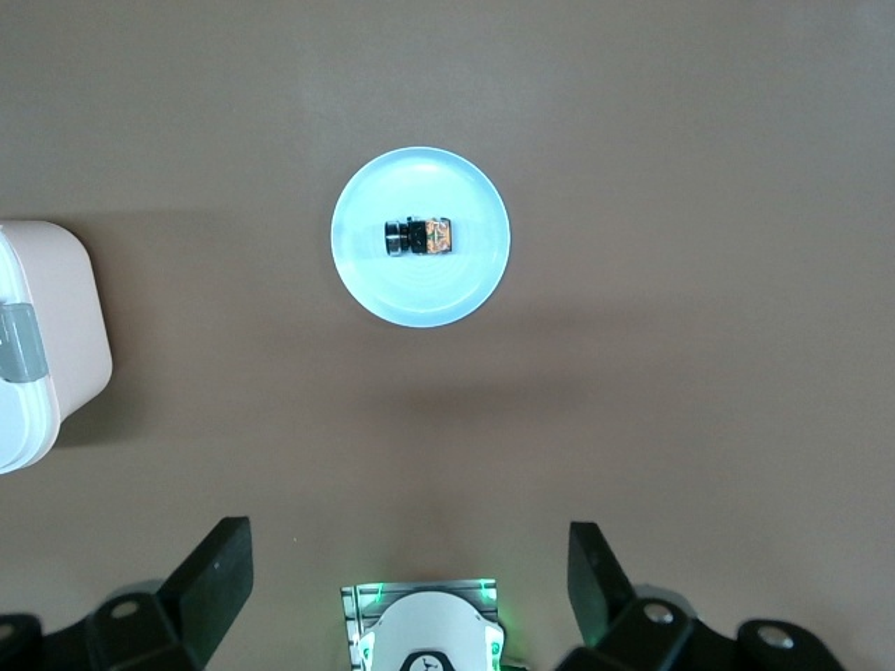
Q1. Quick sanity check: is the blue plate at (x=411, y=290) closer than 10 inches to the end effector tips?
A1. no

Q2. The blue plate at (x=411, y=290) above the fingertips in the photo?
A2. yes

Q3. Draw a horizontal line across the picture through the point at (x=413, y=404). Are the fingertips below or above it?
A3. below

